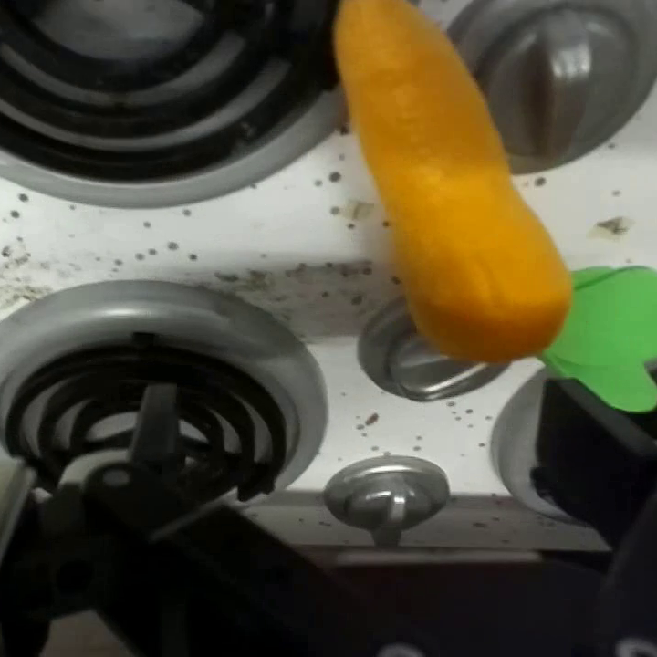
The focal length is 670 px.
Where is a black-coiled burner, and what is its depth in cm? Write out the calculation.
Position in the image: (81, 395)
Opposite edges: (11, 404), (286, 427)
Span in the image = √((286 − 11)² + (427 − 404)²) = 276 px
True span ≈ 9.5 cm
Distance = focal length × true span ÷ span in the image = 670 × 9.5 ÷ 276 = 23.1 cm
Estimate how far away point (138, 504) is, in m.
0.102
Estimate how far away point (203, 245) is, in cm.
19.8
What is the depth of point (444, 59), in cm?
13.4
